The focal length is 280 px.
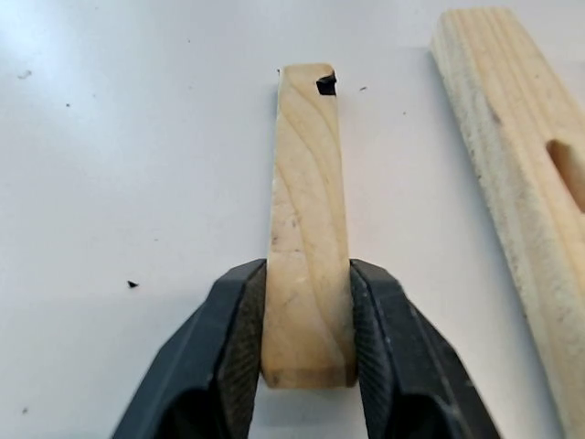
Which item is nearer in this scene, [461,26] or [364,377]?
[364,377]

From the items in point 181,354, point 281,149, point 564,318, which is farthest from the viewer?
point 281,149

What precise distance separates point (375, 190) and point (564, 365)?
0.088 m

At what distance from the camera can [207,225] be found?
12.0cm

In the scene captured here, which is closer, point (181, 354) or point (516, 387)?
point (181, 354)

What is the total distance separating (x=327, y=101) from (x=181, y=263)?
9.5 cm

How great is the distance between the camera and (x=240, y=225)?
0.121 meters

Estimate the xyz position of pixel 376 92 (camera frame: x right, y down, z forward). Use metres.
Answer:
(0.041, -0.080, 0.151)

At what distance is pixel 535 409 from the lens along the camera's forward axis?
8.8 cm

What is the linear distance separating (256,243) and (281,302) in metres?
0.037

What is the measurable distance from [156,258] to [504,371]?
0.135 meters

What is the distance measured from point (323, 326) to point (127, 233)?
92 mm

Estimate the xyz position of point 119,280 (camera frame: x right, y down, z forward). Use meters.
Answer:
(-0.072, 0.016, 0.110)

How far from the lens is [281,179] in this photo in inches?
4.31

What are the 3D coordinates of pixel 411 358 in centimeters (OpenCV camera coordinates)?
(2.3, 2.4, 5.8)

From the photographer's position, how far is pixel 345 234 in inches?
3.88

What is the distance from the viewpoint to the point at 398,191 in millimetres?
126

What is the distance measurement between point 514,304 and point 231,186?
12.4cm

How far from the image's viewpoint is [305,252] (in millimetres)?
96

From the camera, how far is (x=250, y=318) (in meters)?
0.074

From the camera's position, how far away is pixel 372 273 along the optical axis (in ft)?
0.262

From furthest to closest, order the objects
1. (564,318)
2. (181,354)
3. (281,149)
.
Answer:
(281,149)
(564,318)
(181,354)
